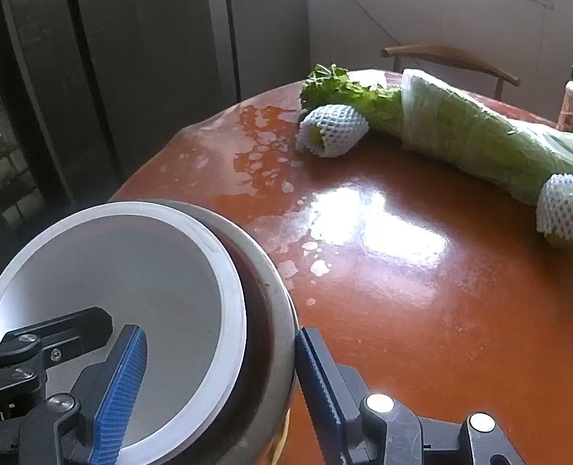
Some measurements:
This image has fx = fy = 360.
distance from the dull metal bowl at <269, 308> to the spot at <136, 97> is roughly 98.6 cm
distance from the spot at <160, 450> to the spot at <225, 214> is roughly 22.9 cm
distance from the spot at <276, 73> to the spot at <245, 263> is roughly 105.7 cm
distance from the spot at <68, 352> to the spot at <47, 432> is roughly 7.0 cm
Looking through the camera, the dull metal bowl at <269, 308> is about 11.6 cm away.
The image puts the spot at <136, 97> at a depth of 90.8 cm.
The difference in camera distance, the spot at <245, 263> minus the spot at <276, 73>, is -92.6 cm.
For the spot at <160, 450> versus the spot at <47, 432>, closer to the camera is the spot at <47, 432>.
